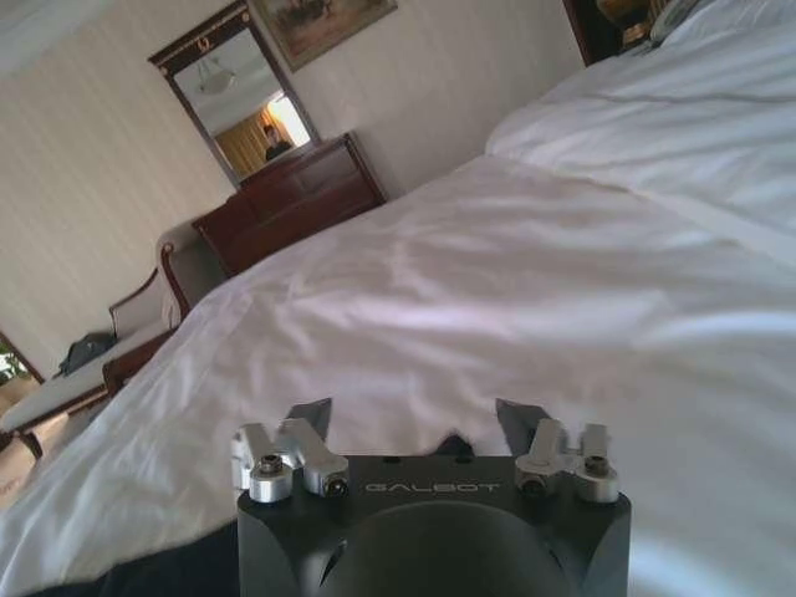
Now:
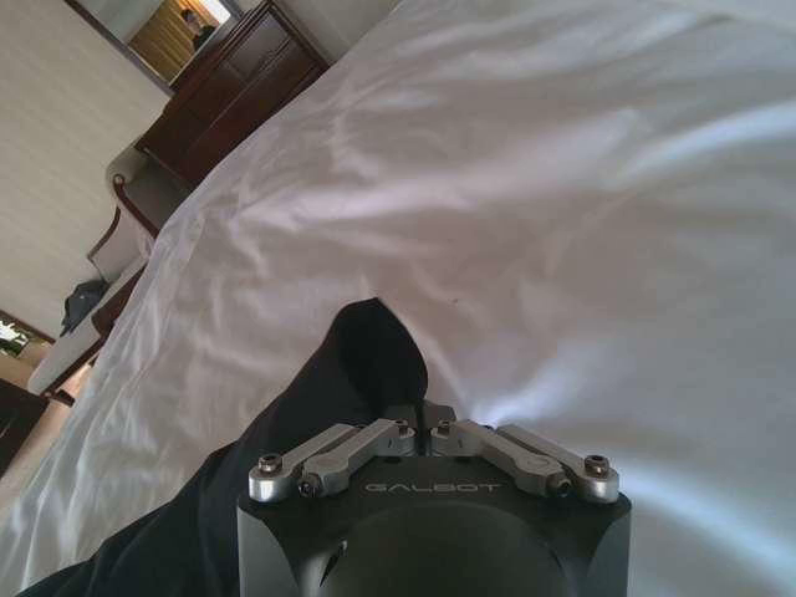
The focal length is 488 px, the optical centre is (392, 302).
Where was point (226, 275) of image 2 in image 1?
[269, 351]
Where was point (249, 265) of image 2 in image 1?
[294, 347]
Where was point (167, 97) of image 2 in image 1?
[233, 190]
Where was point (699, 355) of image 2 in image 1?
[699, 475]
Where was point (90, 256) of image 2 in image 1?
[111, 309]
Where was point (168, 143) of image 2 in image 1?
[222, 228]
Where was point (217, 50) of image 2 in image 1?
[290, 163]
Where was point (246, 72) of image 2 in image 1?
[310, 187]
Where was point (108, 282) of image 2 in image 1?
[118, 338]
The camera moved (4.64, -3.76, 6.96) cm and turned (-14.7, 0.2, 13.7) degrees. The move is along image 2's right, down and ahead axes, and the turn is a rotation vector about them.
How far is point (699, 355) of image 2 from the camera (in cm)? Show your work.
Same point in image 1: (699, 475)
Lens distortion: small
Without the rotation = (699, 475) rotated by (14.7, -0.2, -13.7) degrees = (702, 271)
Shift in y = 271 − 355 = -84 px
Pixels from centre = 271 − 302 = -31 px
Depth = (focal length × move down − pixels from centre × move ahead) ÷ shift = (488 × (-3.76) − (-31) × 6.96) ÷ (-84) = (-1834.88 − (-215.76)) ÷ (-84) = -1619.12 ÷ (-84) = 19.3 cm
